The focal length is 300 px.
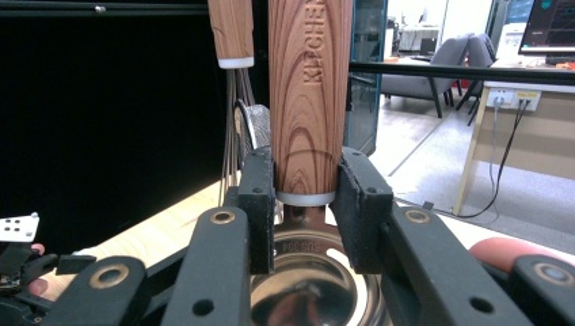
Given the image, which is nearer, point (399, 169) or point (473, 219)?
point (473, 219)

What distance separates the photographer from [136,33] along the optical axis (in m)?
1.04

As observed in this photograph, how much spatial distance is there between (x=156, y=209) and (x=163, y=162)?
8.65 inches

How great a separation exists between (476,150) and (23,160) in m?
1.78

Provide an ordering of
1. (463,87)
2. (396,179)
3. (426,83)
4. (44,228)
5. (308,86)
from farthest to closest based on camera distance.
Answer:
(463,87) > (426,83) > (396,179) > (44,228) > (308,86)

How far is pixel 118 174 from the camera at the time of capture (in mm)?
1140

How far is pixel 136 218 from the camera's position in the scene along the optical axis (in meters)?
1.25

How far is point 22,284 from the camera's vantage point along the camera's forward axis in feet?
0.99

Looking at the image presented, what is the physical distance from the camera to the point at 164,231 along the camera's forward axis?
497 mm

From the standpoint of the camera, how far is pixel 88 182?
1067 millimetres

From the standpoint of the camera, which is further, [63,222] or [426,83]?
[426,83]

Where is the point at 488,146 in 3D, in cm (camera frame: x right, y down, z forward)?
(92.7, -7.7, 134.2)

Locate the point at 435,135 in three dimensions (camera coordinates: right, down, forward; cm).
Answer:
(130.5, -24.1, 256.7)

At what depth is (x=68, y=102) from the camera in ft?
3.12

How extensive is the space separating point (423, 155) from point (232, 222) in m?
2.40

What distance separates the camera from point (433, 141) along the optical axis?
2.45 meters

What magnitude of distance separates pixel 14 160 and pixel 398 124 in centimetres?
280.5

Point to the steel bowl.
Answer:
[308,288]

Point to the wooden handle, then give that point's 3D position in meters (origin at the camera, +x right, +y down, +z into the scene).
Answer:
(311, 87), at (0.007, -0.022, 0.085)
